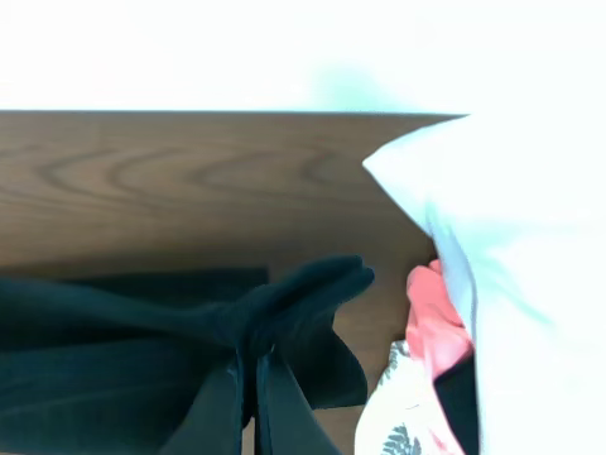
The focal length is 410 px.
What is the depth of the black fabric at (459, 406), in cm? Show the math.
Real size ≈ 2.6 cm
Edges: (442, 408), (476, 405)
Apparent size = √((476 − 442)² + (408 − 405)²) = 34 px
Depth = focal length × real size / apparent size = 410 × 2.6 / 34 = 31.4 cm
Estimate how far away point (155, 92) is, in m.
0.530
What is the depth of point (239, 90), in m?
0.511
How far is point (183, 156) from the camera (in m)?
0.519
